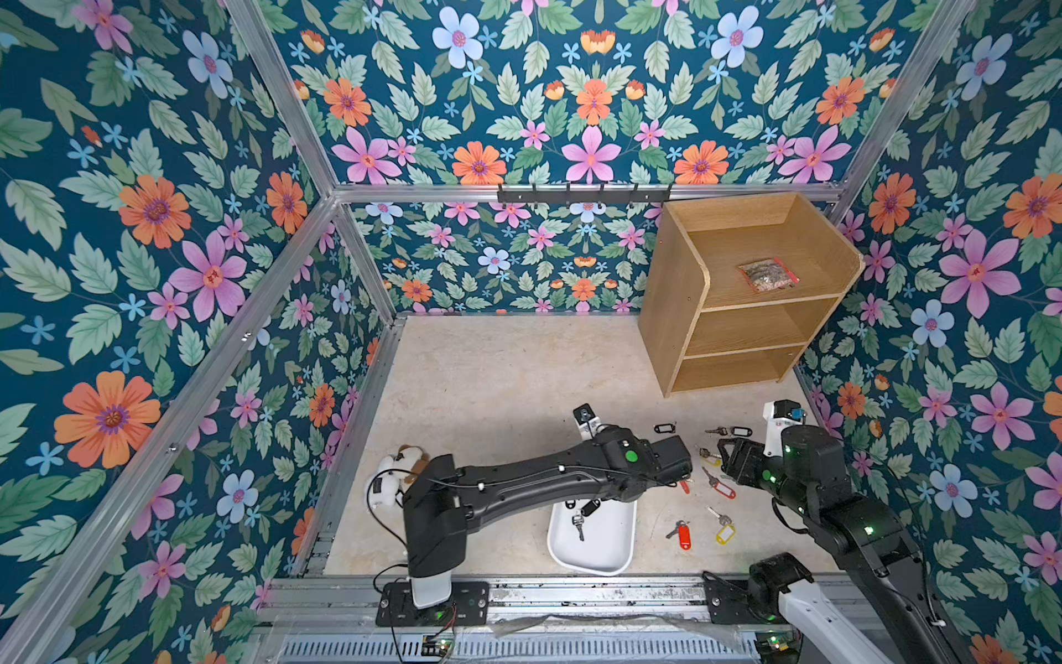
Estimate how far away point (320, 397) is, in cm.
95.5
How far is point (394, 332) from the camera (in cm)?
121.8
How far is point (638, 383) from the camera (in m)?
1.075
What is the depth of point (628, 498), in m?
0.541
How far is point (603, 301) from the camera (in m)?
1.232
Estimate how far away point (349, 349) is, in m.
1.068
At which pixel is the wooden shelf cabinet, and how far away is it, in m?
(729, 295), 0.818 m
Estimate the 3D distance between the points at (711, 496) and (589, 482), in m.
0.525
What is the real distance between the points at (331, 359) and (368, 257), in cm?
29.6
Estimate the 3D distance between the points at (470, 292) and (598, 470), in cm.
84.6
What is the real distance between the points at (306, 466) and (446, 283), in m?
0.582
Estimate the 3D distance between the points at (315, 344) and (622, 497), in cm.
78.9
